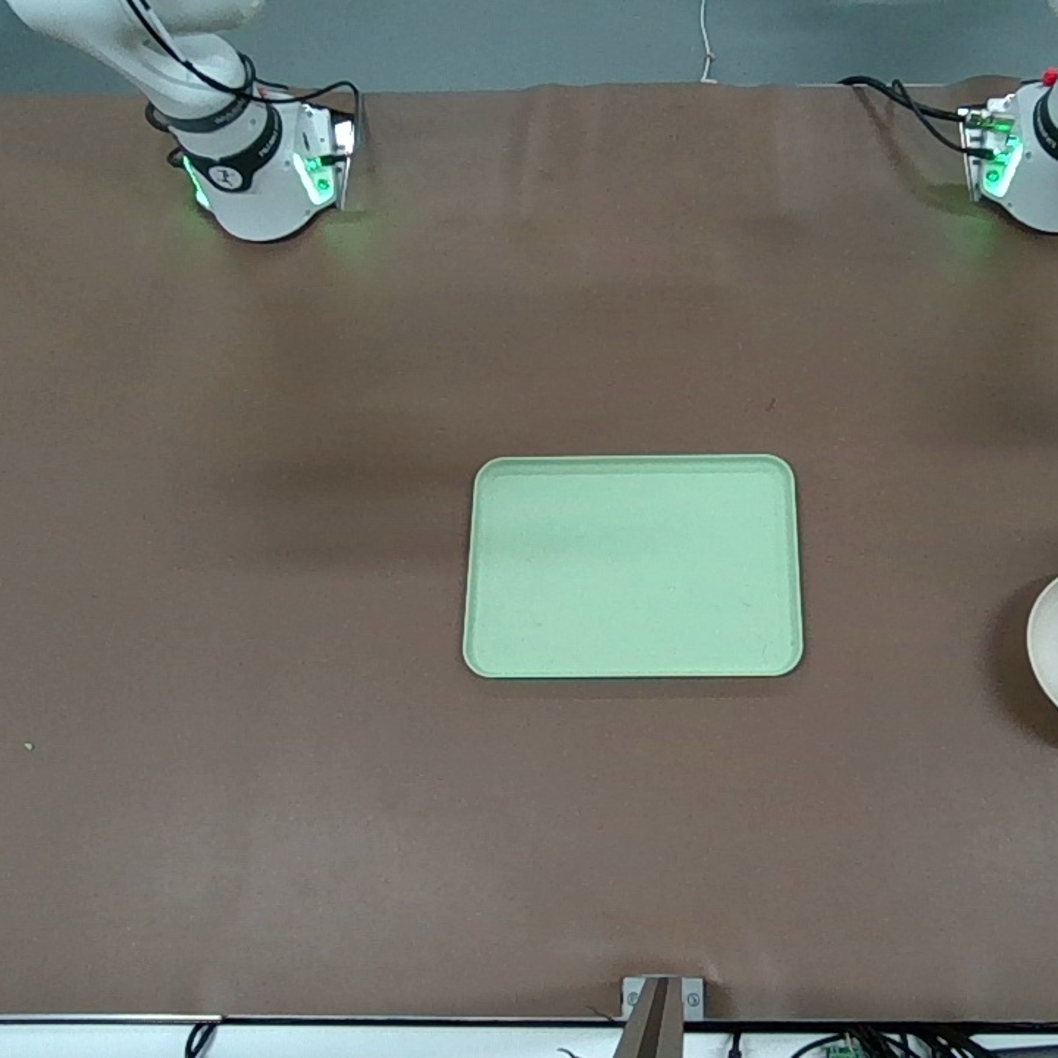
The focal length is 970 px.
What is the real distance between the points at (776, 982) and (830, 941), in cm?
6.8
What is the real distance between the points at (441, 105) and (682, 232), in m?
0.41
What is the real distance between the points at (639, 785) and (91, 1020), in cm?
59.7
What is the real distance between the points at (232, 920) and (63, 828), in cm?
21.6
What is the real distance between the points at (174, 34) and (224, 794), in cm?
83.1
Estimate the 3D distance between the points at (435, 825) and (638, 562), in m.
0.36
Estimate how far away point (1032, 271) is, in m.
1.26
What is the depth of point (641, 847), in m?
1.02
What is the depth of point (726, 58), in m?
2.48
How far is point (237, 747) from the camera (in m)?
1.07
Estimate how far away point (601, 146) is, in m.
1.34
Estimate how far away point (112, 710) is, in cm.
108.5
